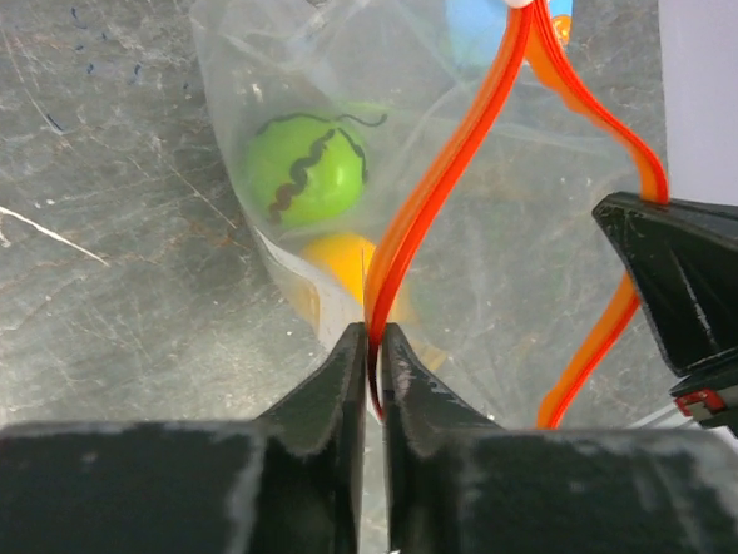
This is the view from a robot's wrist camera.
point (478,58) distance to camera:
0.48 m
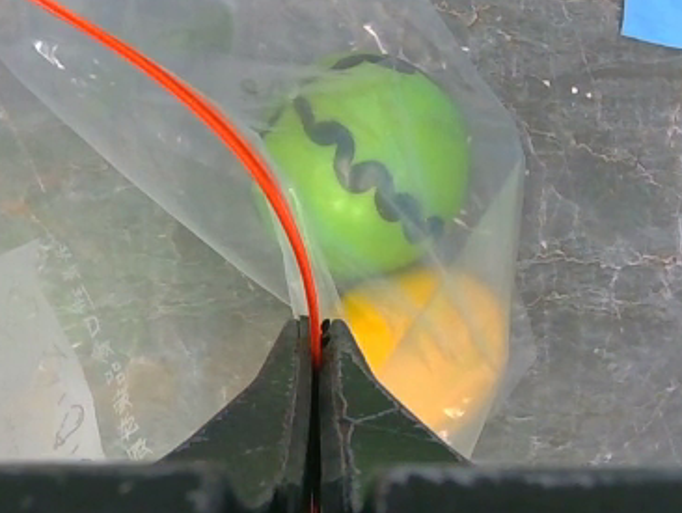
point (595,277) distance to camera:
0.34 m
